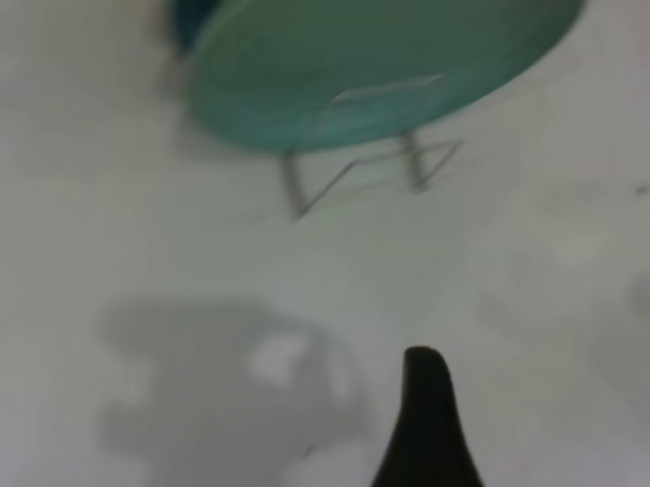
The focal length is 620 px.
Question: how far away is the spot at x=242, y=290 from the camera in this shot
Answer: About 391 millimetres from the camera.

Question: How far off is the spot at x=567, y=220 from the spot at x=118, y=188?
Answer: ~299 millimetres

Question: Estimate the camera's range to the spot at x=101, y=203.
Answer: The spot at x=101, y=203 sits about 385 millimetres away.

